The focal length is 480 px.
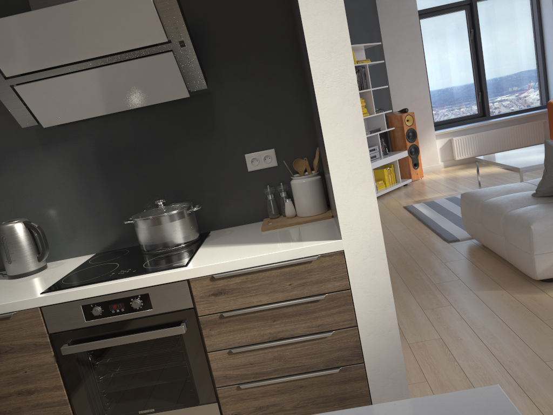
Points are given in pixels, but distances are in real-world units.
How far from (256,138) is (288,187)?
28 centimetres

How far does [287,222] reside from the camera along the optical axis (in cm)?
220

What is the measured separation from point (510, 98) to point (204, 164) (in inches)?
278

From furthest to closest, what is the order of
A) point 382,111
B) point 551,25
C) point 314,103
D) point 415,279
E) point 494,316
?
point 551,25, point 382,111, point 415,279, point 494,316, point 314,103

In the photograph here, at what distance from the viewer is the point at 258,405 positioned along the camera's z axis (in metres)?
1.91

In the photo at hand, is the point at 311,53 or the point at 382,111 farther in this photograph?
the point at 382,111

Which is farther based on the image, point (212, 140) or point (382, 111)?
point (382, 111)

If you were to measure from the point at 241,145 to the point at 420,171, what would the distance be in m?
5.36

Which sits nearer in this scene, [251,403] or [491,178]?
[251,403]

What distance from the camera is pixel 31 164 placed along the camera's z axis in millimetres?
2368

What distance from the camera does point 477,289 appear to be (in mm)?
3104

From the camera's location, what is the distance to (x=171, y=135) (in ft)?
7.60

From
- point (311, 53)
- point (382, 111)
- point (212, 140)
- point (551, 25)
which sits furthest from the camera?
point (551, 25)

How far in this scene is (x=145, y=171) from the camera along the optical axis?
236 cm

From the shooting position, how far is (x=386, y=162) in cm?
656

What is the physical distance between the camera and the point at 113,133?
2325 mm

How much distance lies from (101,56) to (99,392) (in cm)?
139

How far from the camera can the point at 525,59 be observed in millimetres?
7706

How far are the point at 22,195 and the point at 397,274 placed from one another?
2586mm

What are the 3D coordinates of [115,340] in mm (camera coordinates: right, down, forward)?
(-620, 514, 1848)

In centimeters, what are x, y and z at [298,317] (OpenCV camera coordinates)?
(8, 42, 184)

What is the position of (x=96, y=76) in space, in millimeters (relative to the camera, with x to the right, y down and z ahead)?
(-783, -569, 2081)

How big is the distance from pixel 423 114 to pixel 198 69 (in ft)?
19.8
